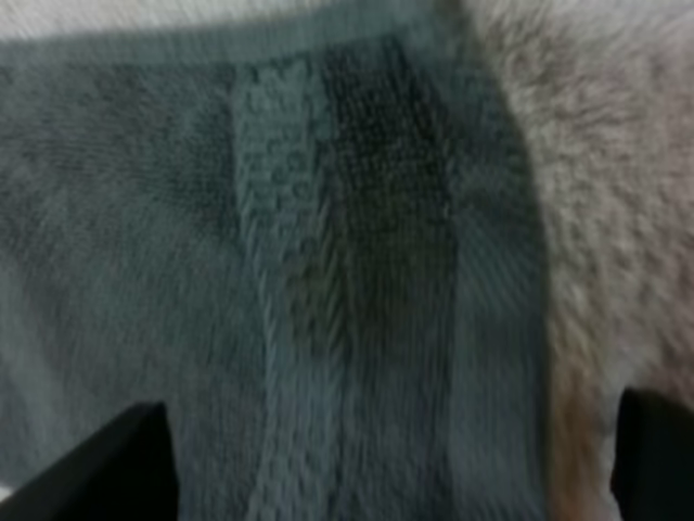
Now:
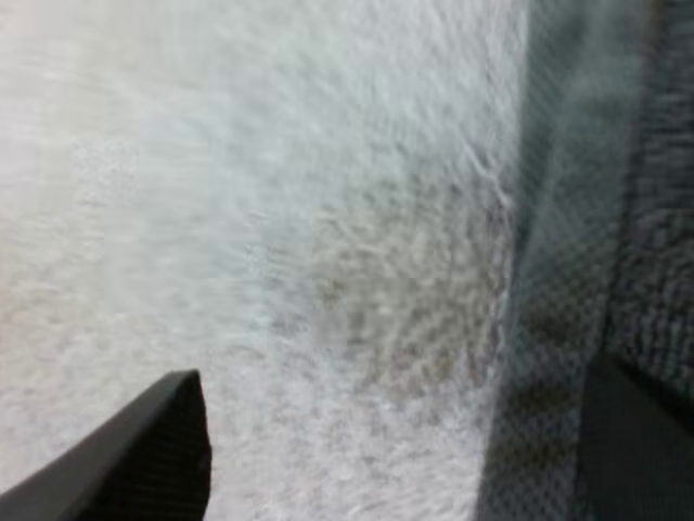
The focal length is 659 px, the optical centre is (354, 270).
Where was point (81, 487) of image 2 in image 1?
on the gripper
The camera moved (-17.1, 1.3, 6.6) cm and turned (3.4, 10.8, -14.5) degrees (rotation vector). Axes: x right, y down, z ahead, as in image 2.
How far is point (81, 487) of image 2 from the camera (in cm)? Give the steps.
In image 1: it moves with the camera, so can't triangulate
Estimated depth ≈ 7.4 cm
